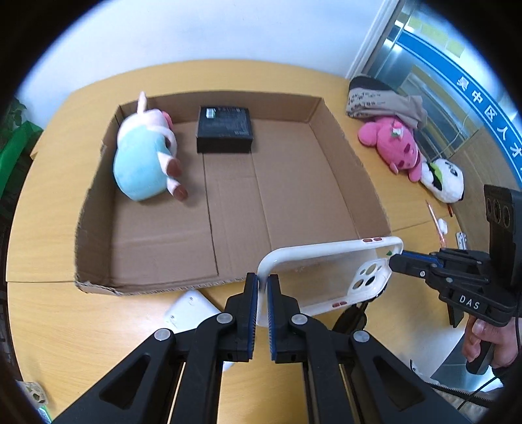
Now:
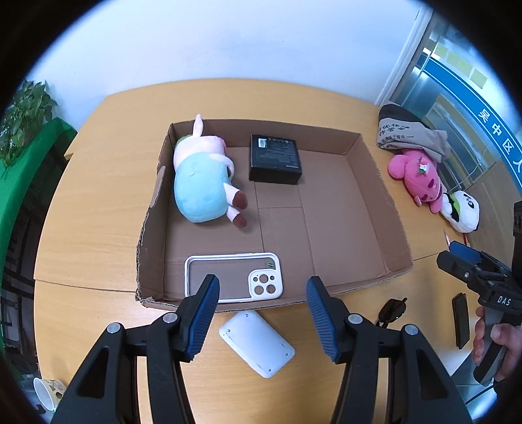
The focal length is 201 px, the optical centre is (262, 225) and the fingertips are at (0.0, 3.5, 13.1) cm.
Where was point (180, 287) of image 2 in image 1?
[125, 271]
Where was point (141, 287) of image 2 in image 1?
[80, 271]
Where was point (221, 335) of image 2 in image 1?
[165, 322]
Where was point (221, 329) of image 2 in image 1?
[165, 315]
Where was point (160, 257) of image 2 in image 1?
[104, 241]
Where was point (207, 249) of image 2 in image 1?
[151, 228]
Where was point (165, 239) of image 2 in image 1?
[111, 222]
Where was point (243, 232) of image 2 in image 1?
[188, 206]
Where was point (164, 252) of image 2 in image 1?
[110, 236]
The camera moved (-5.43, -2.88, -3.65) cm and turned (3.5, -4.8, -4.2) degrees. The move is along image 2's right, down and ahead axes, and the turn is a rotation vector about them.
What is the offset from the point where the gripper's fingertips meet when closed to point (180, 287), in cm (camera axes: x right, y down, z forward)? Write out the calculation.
In image 1: (125, 271)
Lens distortion: too large to triangulate
Depth by eye ~ 27.9 cm
Right of the camera ~ -12.4 cm
Down from the camera ~ 9.4 cm
Offset = (right, down, depth) - fingertips = (-12.4, 9.4, 27.9) - (0.0, 3.5, 13.1) = (-12.4, 5.9, 14.8) cm
Would closing now pinch that exact spot? no
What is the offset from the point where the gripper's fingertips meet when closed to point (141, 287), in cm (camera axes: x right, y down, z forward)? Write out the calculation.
In image 1: (80, 271)
Lens distortion: too large to triangulate
Depth by eye ~ 21.1 cm
Right of the camera ~ -15.1 cm
Down from the camera ~ 7.8 cm
Offset = (right, down, depth) - fingertips = (-15.1, 7.8, 21.1) - (0.0, 3.5, 13.1) = (-15.1, 4.3, 8.0) cm
Would closing now pinch that exact spot? no
